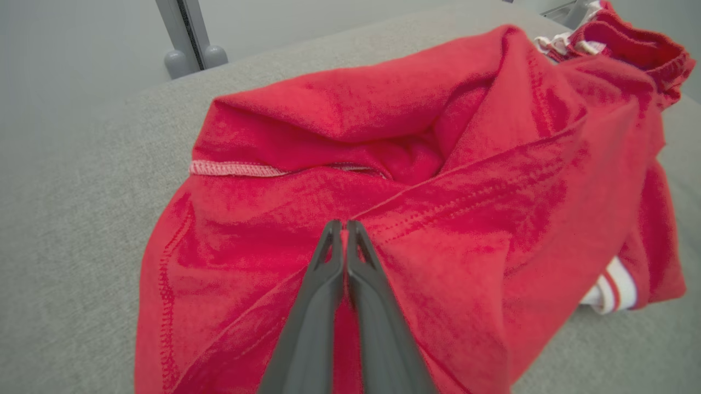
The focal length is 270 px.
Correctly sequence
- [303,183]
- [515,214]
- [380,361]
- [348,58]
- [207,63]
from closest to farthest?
[380,361] < [515,214] < [303,183] < [348,58] < [207,63]

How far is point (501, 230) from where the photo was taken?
0.384 ft

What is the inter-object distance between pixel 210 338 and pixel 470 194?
12.7 centimetres

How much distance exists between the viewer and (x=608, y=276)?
12.9 centimetres

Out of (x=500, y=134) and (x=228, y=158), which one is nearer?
(x=500, y=134)

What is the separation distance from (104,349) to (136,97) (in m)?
0.206

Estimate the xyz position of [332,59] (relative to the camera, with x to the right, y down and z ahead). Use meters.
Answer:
(-0.019, -0.158, 0.283)

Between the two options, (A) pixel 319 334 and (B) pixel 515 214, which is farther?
(B) pixel 515 214

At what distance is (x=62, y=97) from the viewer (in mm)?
412

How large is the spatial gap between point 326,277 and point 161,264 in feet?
0.328

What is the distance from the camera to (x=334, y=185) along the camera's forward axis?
0.135m

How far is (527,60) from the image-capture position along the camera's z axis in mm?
123

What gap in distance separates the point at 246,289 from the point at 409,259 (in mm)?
75

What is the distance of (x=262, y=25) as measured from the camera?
20.57 inches

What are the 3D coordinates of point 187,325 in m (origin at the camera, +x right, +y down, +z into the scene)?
(-0.073, 0.052, 0.118)

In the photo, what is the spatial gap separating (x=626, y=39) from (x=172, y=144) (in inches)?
17.79

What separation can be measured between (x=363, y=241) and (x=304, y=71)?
227 millimetres

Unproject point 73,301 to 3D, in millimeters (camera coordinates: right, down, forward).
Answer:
(-137, 46, 126)

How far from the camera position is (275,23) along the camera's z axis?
0.535m

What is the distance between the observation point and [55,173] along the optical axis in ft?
0.557

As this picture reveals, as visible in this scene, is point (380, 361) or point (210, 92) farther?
point (210, 92)

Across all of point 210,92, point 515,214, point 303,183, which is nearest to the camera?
point 515,214

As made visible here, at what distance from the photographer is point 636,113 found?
137 millimetres
